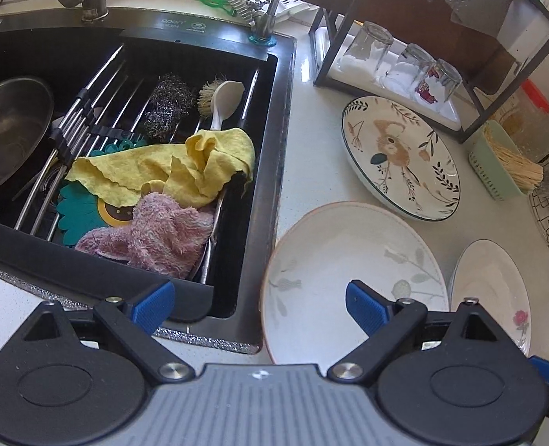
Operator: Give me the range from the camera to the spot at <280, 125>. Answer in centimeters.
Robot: 32.5 centimeters from the camera.
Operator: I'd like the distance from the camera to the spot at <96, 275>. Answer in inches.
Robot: Its depth is about 8.0 inches.
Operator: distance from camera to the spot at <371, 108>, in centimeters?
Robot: It's 36.0 centimeters away.
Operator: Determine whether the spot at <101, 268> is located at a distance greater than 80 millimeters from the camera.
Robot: yes
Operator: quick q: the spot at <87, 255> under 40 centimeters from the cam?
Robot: yes
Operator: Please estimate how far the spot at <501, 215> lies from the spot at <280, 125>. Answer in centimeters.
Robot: That's roughly 40.4 centimeters.
